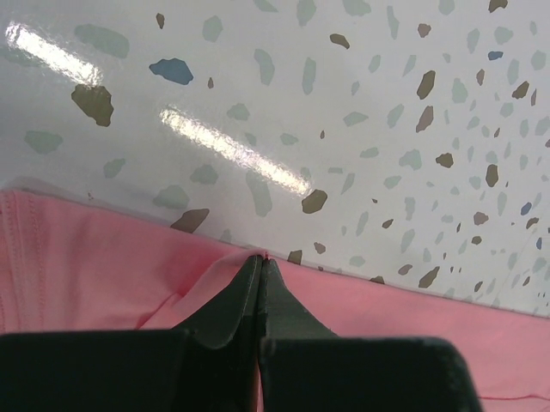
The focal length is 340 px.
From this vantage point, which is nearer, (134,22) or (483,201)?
(134,22)

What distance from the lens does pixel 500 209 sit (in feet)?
0.985

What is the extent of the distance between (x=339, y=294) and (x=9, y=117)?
0.690 ft

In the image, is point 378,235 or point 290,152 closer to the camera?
point 290,152

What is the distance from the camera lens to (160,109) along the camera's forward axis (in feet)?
0.533

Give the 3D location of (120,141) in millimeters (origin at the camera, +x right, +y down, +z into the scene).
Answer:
(-76, -32, 159)

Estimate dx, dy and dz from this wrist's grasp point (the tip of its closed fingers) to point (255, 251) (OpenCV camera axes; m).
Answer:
(-0.007, 0.001, 0.052)

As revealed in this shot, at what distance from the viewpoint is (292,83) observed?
0.187 metres

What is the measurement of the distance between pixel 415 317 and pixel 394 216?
9.8 centimetres

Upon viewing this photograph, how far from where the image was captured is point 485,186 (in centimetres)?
28.3

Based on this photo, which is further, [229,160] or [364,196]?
[364,196]

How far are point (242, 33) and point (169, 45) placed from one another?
0.037m

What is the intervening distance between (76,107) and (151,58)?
40mm

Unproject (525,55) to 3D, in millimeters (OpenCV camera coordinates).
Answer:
(193, -121, 261)

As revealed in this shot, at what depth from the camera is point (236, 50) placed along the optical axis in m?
0.170

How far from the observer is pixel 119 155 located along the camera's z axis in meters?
0.160

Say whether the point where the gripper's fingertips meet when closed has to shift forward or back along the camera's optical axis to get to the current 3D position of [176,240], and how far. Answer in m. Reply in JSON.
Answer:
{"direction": "forward", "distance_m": 0.029}

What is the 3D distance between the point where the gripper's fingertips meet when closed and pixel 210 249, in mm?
49

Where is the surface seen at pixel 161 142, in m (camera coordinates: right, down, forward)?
(-0.059, -0.033, 0.166)

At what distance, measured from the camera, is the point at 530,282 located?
0.358 meters

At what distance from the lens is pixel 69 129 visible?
0.149 m

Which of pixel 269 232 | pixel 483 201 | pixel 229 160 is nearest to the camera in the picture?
pixel 229 160

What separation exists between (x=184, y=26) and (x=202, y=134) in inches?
2.00

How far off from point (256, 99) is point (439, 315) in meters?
0.246

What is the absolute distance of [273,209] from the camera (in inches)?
8.00

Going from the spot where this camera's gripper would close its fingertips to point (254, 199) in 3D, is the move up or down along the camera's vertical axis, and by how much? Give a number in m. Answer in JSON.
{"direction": "up", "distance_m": 0.030}

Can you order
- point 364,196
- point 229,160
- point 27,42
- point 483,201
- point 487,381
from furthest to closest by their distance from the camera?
point 487,381
point 483,201
point 364,196
point 229,160
point 27,42
